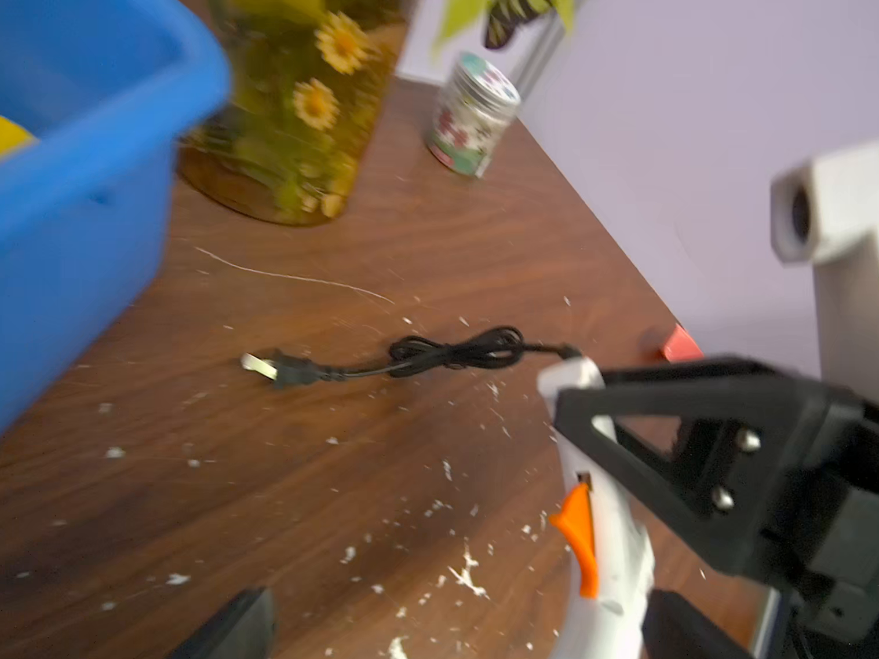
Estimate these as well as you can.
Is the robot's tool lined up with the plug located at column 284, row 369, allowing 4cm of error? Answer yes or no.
no
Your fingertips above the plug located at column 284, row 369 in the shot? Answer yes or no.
no
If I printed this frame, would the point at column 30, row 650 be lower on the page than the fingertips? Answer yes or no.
yes
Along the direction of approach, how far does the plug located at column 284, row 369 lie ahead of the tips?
0.152m
